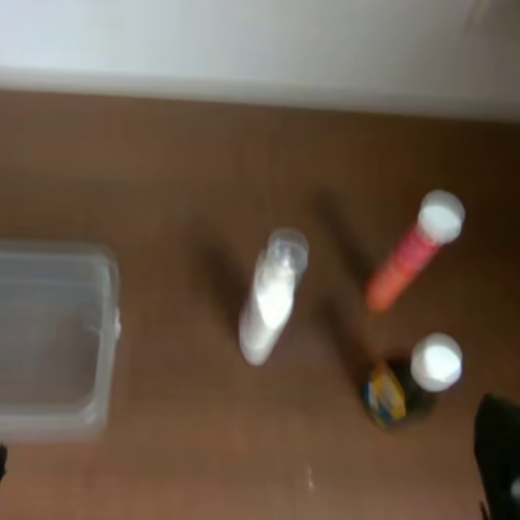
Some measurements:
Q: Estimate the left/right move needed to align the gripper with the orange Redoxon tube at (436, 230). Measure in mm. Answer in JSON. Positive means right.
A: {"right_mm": 176}
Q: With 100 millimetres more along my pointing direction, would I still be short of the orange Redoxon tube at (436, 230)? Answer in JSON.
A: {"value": true}
